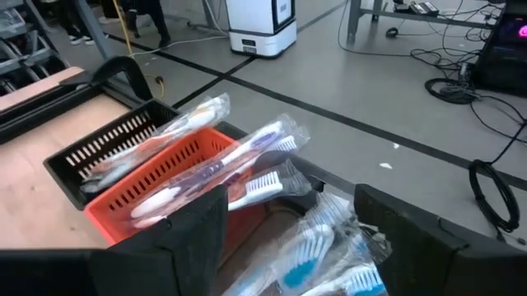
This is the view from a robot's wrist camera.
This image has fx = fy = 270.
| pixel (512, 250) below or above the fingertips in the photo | Below. |
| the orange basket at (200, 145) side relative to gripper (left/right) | Left. |
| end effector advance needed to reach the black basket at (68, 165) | 19.6cm. |
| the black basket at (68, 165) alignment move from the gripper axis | Left by 24.8cm, down by 7.6cm. |
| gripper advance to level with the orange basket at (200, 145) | 20.7cm. |
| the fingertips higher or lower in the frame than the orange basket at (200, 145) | Lower. |
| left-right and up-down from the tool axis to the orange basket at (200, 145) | Left by 8.9cm, down by 5.3cm. |
